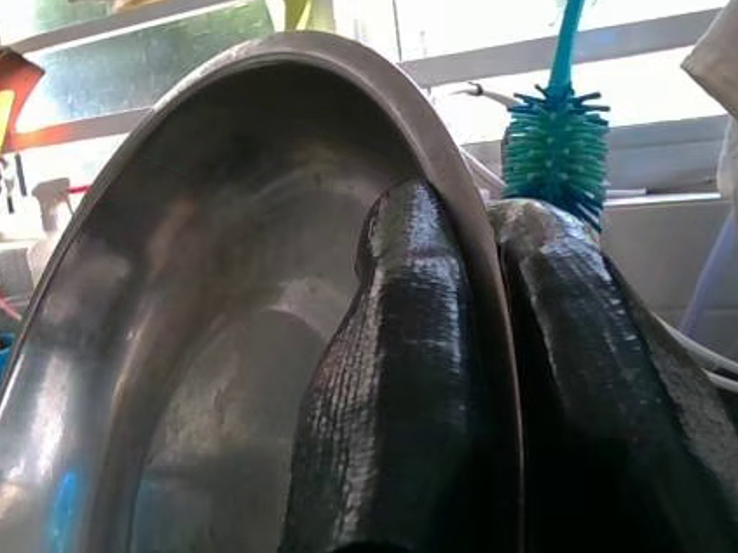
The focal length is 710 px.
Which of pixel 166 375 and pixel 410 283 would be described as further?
pixel 166 375

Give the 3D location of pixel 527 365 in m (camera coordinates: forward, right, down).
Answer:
(0.069, 0.016, 0.009)

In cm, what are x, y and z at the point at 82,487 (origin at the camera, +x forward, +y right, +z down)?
(20.7, -8.1, 5.9)

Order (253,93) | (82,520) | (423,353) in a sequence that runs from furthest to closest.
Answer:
(82,520)
(253,93)
(423,353)

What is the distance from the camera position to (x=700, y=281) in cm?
44.4

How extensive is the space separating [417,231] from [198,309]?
13.7 cm

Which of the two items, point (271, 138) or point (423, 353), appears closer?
point (423, 353)

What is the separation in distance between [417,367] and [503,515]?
1.9cm

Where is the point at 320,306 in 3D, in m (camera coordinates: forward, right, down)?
(0.172, -0.012, 0.007)

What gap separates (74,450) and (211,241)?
73 millimetres

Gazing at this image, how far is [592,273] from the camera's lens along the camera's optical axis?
0.072 metres

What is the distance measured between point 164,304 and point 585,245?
0.156 metres

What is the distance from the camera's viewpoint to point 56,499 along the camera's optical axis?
8.09 inches

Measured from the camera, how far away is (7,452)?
20.6cm

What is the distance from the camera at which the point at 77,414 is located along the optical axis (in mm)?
212

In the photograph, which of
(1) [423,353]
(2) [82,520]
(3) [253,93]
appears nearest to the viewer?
(1) [423,353]

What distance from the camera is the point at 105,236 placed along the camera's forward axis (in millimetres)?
205

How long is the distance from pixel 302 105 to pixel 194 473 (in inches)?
4.06

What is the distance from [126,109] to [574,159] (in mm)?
618

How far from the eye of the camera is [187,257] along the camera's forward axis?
0.672 feet

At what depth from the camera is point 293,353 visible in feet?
0.584

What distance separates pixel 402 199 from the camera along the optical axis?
90mm
